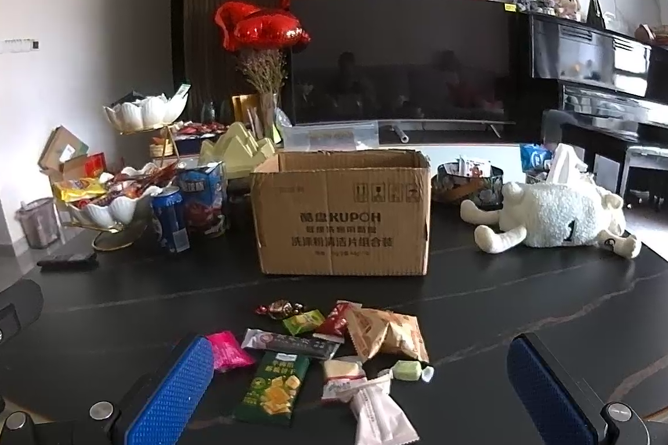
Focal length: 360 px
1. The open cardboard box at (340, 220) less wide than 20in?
yes
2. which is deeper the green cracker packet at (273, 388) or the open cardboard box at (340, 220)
the open cardboard box
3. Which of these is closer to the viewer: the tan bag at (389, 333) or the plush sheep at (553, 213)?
the tan bag
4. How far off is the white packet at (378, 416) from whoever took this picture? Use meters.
0.261m
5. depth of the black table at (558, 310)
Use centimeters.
40.3cm
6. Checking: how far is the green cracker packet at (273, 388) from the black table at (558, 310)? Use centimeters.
35.3cm
